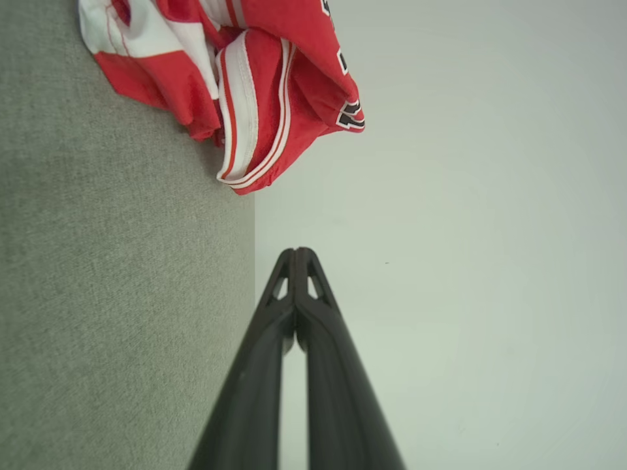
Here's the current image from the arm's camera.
Q1. what depth is the point at 428,376 at
Answer in a sentence.
A1. The range from the camera to the point at 428,376 is 22.1 in.

Q2. what depth is the point at 184,354 at
Answer in a sentence.
A2. The range from the camera to the point at 184,354 is 9.4 in.

Q3. what depth is the point at 87,209 at
Answer in a sentence.
A3. The range from the camera to the point at 87,209 is 4.8 in.

Q4. what depth is the point at 330,232 at
Answer in a sentence.
A4. The range from the camera to the point at 330,232 is 21.1 in.

Q5. what depth is the point at 464,53 at
Answer in a sentence.
A5. The range from the camera to the point at 464,53 is 18.4 in.

Q6. what depth is the point at 586,62 at
Answer in a sentence.
A6. The range from the camera to the point at 586,62 is 18.3 in.

Q7. What is the Euclidean distance between the point at 184,354 and the point at 87,209? Answer in a sentence.
A7. The direct distance between the point at 184,354 and the point at 87,209 works out to 6.1 in.

Q8. Work out how far the point at 216,314 is from the camera's viewpoint. Answer in a sentence.
A8. In camera coordinates, the point at 216,314 has a depth of 11.9 in.

